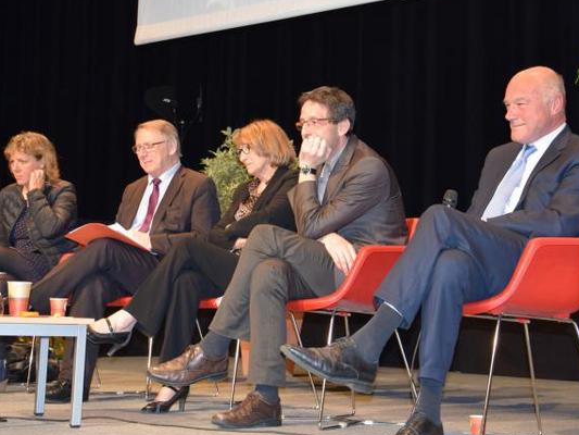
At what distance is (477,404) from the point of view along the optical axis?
4.30 metres

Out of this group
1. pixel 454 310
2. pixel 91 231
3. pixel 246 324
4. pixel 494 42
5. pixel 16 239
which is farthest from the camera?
pixel 494 42

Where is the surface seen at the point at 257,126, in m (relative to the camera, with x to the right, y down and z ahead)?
(-0.14, -0.40, 4.37)

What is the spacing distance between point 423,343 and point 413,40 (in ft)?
12.5

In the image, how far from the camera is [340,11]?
6636 millimetres

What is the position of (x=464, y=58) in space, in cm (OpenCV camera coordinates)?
(107, -97, 596)

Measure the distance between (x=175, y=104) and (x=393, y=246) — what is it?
13.2ft

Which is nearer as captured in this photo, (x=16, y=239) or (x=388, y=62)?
(x=16, y=239)

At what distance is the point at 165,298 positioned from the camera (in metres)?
3.69

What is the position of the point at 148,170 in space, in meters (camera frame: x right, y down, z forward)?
(-0.64, -0.21, 4.46)

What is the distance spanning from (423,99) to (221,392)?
242cm

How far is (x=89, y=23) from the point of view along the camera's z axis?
755 centimetres

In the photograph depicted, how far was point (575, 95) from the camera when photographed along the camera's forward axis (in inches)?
213

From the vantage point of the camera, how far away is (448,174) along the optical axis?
19.5ft

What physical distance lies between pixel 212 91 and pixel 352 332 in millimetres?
2293

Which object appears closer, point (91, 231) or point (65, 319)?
point (65, 319)

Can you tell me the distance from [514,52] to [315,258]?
113 inches

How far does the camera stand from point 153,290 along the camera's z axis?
3.68 metres

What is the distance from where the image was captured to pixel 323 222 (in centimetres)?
346

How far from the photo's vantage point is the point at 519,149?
3.52 m

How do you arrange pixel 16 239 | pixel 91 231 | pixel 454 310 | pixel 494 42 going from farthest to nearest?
1. pixel 494 42
2. pixel 16 239
3. pixel 91 231
4. pixel 454 310

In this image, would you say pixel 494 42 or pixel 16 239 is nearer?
pixel 16 239

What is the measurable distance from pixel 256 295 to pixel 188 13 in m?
3.31
